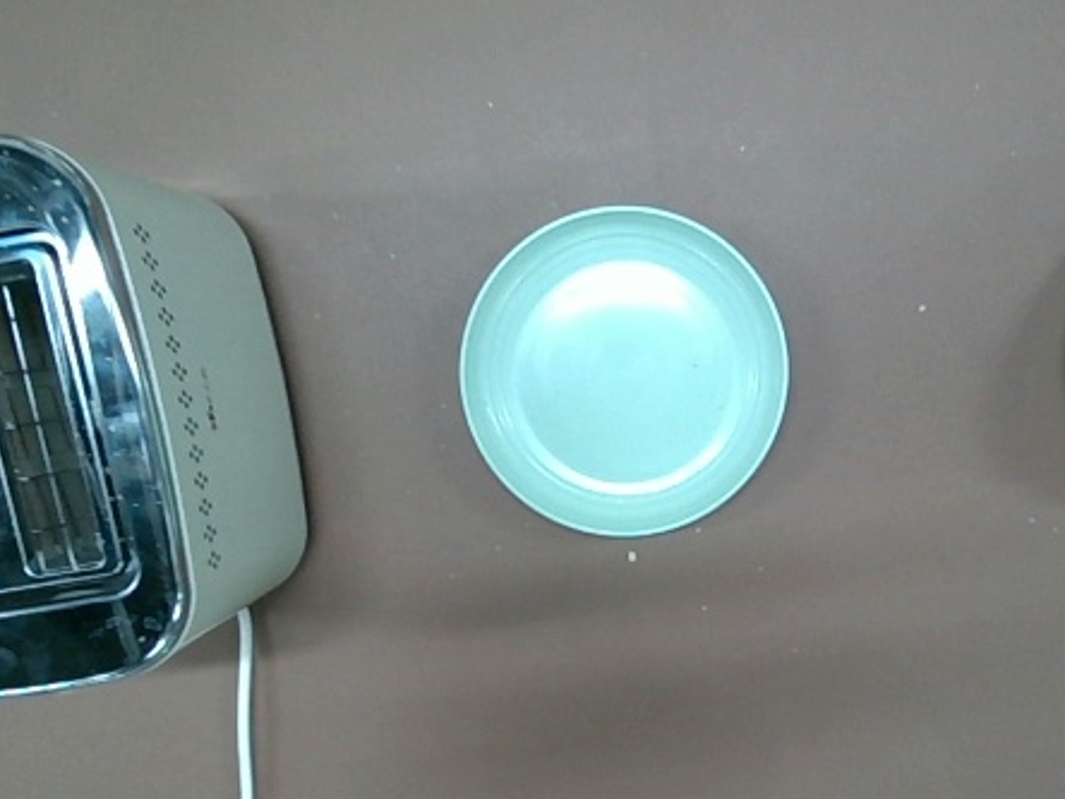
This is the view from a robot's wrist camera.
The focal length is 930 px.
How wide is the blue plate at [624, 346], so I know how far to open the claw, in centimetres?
roughly 19.8 centimetres
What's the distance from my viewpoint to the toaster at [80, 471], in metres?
Approximately 0.438 metres.
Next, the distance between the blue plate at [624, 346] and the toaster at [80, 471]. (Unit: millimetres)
roughly 303 millimetres
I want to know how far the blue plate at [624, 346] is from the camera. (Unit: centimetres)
Looks like 57.6 centimetres.
